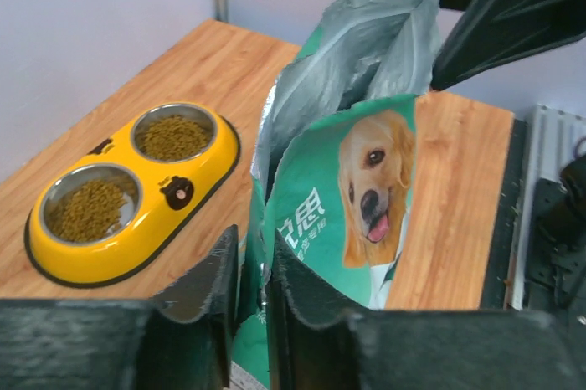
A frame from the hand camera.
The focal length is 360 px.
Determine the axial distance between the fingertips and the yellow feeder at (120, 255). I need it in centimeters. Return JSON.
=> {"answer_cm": 15.1}
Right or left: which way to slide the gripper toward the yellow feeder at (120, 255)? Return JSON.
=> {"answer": "left"}
